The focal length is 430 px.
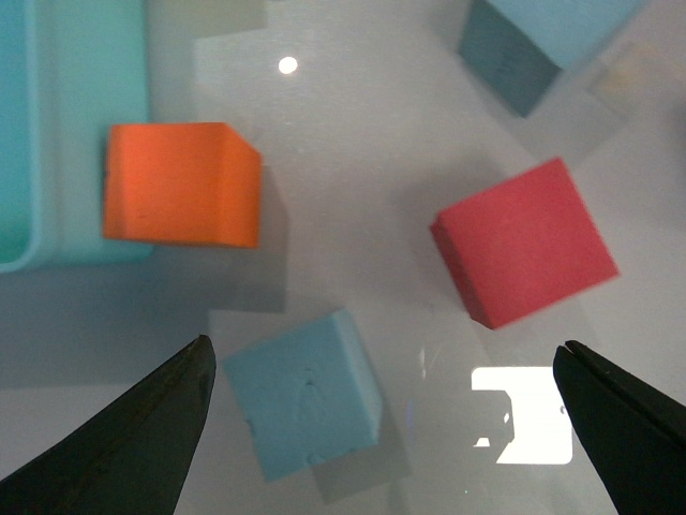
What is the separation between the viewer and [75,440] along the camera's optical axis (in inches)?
2.64

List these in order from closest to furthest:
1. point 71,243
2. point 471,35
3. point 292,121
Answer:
1. point 71,243
2. point 471,35
3. point 292,121

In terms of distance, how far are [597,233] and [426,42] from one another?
156 millimetres

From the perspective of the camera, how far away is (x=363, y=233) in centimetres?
26.0

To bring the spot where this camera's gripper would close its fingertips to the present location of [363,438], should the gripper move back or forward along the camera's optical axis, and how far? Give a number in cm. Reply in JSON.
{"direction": "forward", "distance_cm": 8.8}

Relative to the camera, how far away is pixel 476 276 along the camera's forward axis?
19.1 cm

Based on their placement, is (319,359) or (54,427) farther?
(54,427)

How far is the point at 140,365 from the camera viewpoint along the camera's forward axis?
0.889 feet

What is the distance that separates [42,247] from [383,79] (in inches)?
8.00

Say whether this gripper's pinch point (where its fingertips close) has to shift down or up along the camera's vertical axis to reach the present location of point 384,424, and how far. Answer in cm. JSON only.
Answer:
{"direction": "down", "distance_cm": 7.4}

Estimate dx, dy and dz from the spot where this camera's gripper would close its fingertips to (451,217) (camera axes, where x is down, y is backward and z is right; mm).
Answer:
(-42, -92, 41)

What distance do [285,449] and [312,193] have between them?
146 millimetres

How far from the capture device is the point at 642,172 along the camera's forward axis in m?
0.244

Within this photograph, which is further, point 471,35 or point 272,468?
point 471,35

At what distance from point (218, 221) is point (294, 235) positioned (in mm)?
67

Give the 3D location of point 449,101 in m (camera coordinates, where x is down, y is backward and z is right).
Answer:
(-0.098, -0.258, 0.065)

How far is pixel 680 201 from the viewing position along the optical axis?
0.241 meters

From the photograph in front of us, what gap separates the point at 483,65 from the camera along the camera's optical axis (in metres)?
0.242

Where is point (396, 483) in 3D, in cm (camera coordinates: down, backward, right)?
(13.0, -25.2, 3.2)

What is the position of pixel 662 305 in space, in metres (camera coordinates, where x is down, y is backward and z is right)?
(0.024, -0.239, 0.181)

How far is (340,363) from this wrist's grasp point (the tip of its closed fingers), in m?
0.095

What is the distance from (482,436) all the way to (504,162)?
16.1 cm

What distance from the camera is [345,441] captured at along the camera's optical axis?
0.190m

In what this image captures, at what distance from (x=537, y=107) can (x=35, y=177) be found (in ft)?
0.850

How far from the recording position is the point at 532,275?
0.188 m

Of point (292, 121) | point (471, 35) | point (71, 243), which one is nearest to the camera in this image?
point (71, 243)
